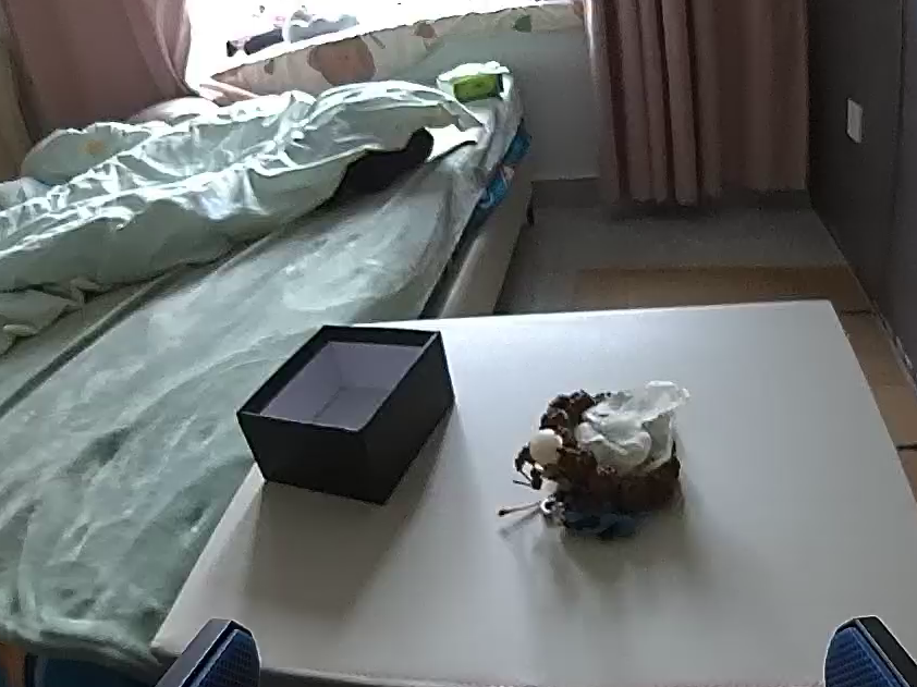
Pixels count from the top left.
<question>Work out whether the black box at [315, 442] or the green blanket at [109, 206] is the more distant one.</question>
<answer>green blanket</answer>
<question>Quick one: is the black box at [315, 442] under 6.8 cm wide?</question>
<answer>Nope.</answer>
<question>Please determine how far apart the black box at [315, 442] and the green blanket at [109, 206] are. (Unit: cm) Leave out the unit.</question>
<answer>84.7</answer>
